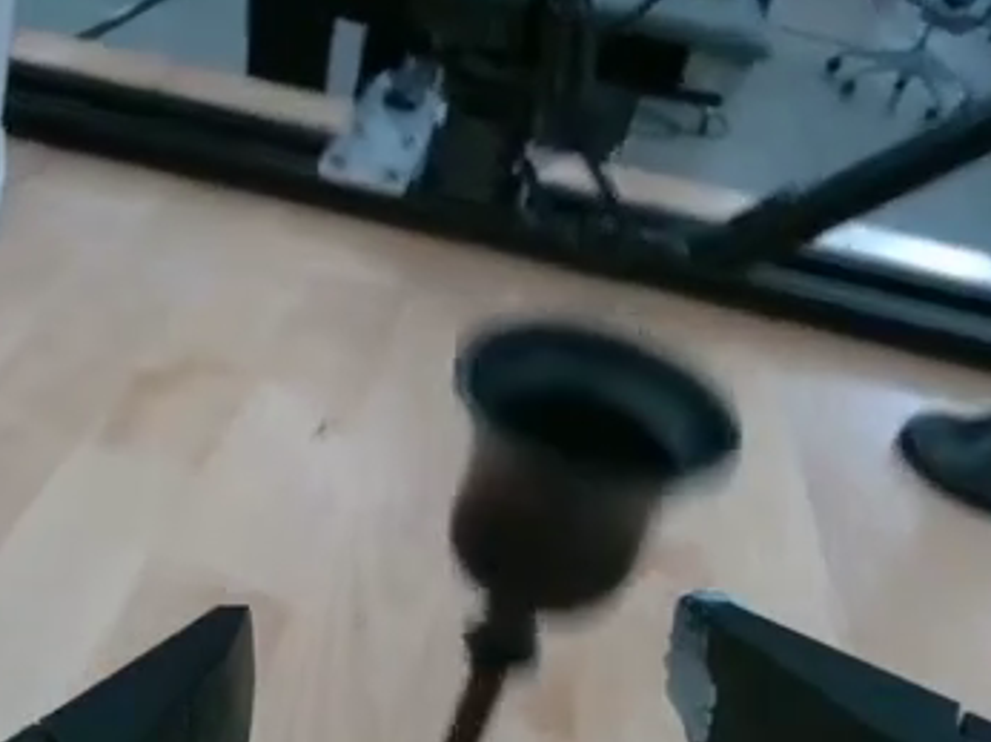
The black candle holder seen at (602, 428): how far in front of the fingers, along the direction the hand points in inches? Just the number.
0.3
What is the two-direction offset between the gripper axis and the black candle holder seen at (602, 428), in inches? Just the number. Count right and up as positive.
0.7, 0.9
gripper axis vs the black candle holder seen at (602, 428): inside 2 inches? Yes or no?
Yes
